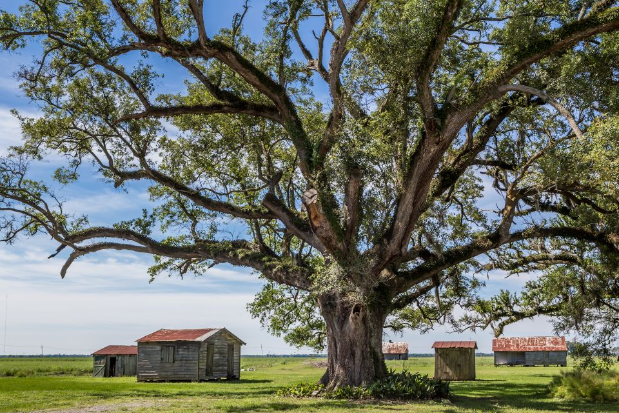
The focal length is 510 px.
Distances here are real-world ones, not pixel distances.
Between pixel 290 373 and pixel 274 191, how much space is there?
2821cm

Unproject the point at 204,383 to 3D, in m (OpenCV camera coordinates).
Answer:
(-6.20, 10.41, 29.75)

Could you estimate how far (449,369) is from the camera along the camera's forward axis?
35969mm

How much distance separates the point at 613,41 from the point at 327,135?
8901 mm

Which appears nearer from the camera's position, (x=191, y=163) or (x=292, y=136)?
(x=292, y=136)

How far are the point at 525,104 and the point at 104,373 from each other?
38.7 m

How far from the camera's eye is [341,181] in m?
15.1

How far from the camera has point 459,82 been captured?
17.4 meters

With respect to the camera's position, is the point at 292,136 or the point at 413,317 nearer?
the point at 292,136

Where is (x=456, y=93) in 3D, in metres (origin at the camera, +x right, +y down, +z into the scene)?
(4.98, -3.84, 17.16)

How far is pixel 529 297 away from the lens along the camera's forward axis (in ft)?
75.0

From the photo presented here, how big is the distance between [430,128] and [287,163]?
1104 cm

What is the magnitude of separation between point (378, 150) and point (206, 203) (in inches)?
319

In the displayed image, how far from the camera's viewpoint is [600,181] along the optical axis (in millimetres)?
13219

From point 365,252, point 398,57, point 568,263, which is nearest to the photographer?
point 398,57

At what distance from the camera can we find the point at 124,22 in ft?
50.8

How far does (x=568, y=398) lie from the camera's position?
58.2 feet

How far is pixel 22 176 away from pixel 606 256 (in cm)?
2240

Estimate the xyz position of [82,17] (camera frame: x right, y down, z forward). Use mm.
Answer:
(-7176, -5992, 16016)

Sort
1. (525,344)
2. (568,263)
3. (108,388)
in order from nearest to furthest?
1. (568,263)
2. (108,388)
3. (525,344)

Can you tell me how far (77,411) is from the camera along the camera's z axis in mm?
14070

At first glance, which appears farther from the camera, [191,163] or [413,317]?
[413,317]

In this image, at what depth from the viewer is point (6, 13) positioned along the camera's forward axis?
1603 centimetres
